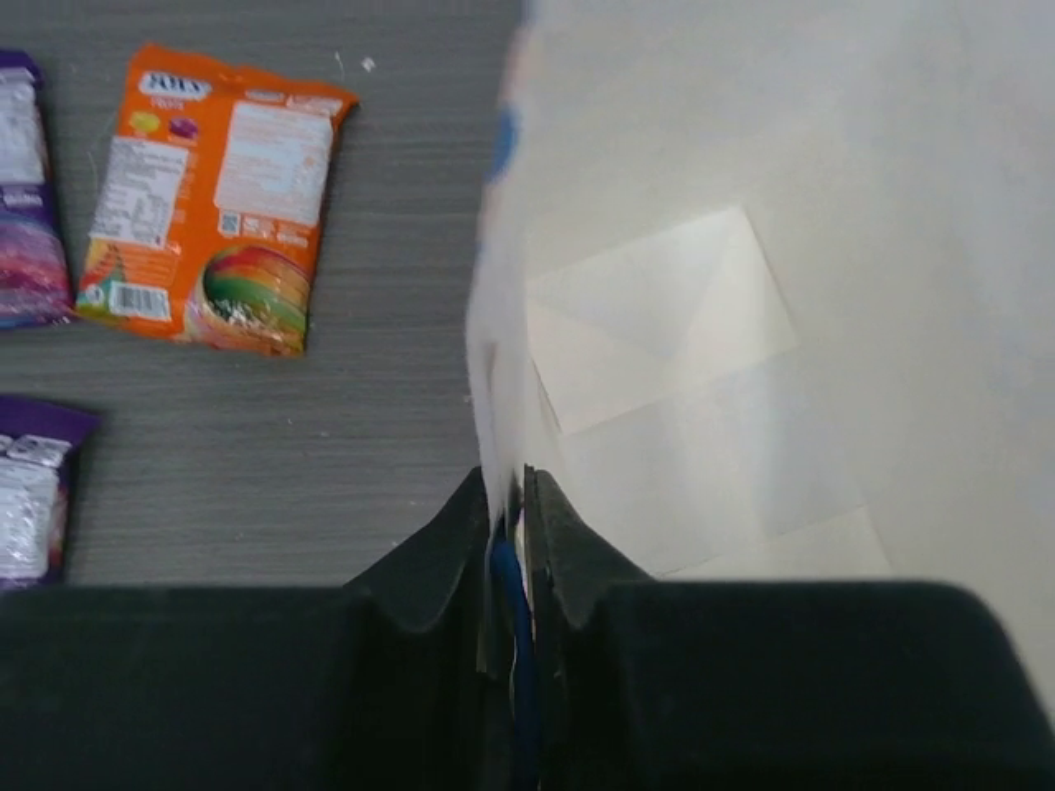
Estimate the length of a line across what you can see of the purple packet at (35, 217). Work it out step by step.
Physical span ≈ 15.1 cm
Edge pixels: (35, 65), (35, 323)
Apparent span = 323 - 65 = 258 px
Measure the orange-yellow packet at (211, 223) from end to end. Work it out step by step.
Physical span ≈ 16.7 cm
Edge pixels: (186, 340), (245, 68)
Apparent span = sqrt((245 - 186)^2 + (340 - 68)^2) = 278 px
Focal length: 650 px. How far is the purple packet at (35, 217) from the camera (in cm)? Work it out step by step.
Depth = focal length * physical span / apparent span = 650 * 15.1 / 258 = 38.0 cm
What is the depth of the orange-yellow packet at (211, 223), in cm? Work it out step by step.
Depth = focal length * physical span / apparent span = 650 * 16.7 / 278 = 39.0 cm
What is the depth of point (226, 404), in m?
0.377
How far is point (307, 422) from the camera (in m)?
0.376
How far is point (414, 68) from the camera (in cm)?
39.0
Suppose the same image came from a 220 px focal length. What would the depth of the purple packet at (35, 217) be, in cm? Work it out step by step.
Depth = focal length * physical span / apparent span = 220 * 15.1 / 258 = 12.9 cm
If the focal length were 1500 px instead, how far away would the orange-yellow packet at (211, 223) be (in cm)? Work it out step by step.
Depth = focal length * physical span / apparent span = 1500 * 16.7 / 278 = 90.1 cm
